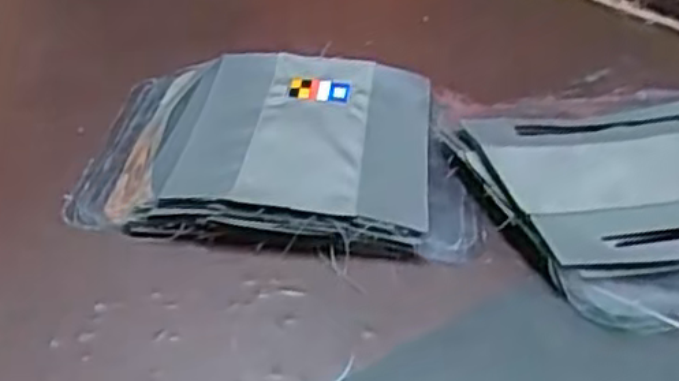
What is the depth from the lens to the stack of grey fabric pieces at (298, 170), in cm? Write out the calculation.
Opposite edges: (66, 195), (484, 231)
Actual size parallel to the image plane ~ 30.8 cm
Size in the image = sqrt((484 - 66)**2 + (231 - 195)**2) = 420 px
Focal length ~ 890 px
Depth = focal length * actual size / size in the image = 890 * 30.8 / 420 = 65.3 cm
